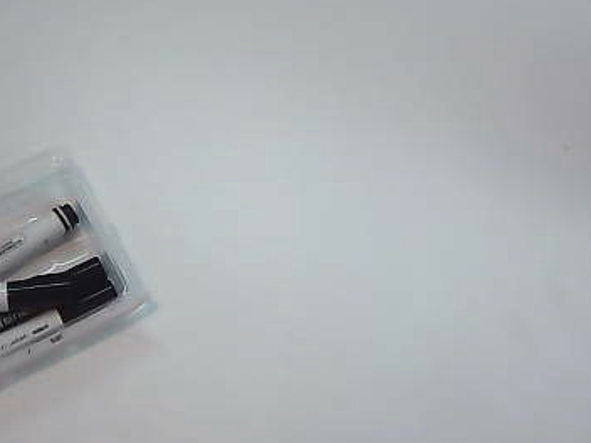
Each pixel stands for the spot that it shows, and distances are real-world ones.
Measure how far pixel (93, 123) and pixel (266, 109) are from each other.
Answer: Roughly 108 mm.
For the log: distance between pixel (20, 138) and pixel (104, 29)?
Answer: Roughly 96 mm.
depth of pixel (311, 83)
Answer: Roughly 493 mm.
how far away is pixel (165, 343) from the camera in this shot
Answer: Roughly 405 mm.
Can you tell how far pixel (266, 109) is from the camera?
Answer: Roughly 479 mm.
